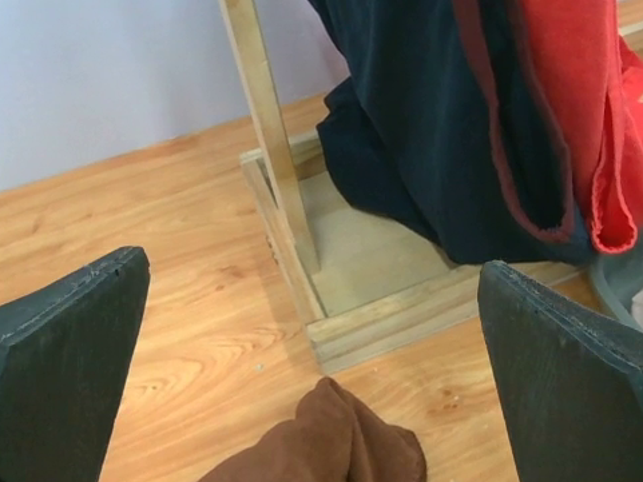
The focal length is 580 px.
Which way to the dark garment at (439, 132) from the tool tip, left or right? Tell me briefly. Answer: Should be right.
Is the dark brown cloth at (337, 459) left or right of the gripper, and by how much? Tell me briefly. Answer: 1.5 centimeters right, approximately.
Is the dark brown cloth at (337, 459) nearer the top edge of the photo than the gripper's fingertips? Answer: No.
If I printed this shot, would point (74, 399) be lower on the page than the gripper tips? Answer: Yes.
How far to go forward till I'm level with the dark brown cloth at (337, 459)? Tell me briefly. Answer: Looks like 2.2 centimeters.
